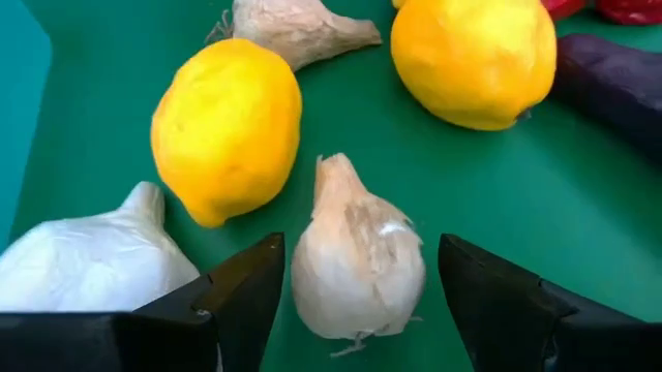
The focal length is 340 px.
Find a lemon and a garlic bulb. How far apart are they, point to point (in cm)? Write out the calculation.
Lemon: at (224, 126), depth: about 9.5 cm
Garlic bulb: at (356, 253), depth: about 9.1 cm
Gap across the image: about 5.1 cm
Depth gap = 9.5 - 9.1 = 0.4 cm
Distance = sqrt(gap across the image^2 + depth gap^2) = sqrt(5.1^2 + 0.4^2) = 5.1 cm
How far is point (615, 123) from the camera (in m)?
0.128
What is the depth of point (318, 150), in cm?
14.1
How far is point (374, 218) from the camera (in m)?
0.099
